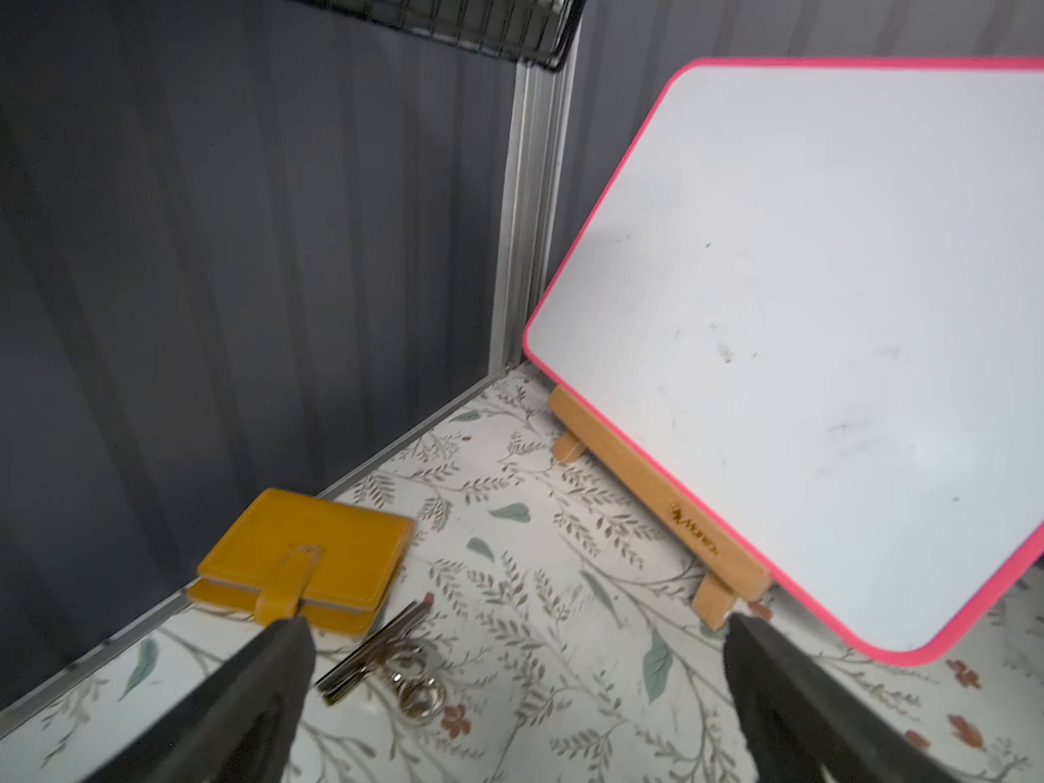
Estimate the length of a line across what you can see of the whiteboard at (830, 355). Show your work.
Actual span ≈ 33.3 cm
Opposite edges: (830, 61), (830, 628)
Span in the image = 628 − 61 = 567 px
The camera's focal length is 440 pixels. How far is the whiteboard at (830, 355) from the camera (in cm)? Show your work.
Distance = focal length × actual span ÷ span in the image = 440 × 33.3 ÷ 567 = 25.8 cm
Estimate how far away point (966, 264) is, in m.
0.22
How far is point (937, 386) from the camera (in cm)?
22.0
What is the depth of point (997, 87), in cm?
23.1
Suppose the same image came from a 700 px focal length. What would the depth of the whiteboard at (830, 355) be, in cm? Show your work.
Distance = focal length × actual span ÷ span in the image = 700 × 33.3 ÷ 567 = 41.1 cm
